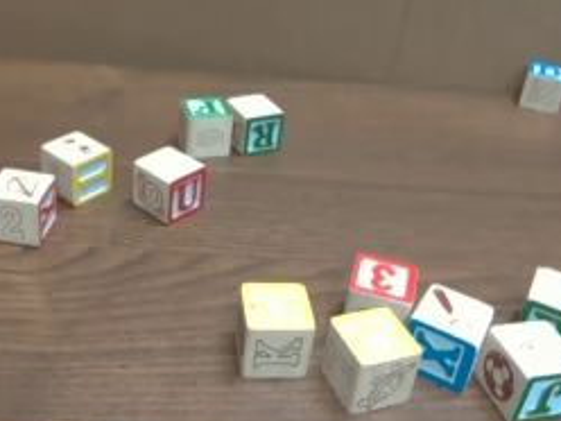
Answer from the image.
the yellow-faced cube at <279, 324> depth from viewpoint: 314 mm
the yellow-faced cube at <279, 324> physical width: 30 mm
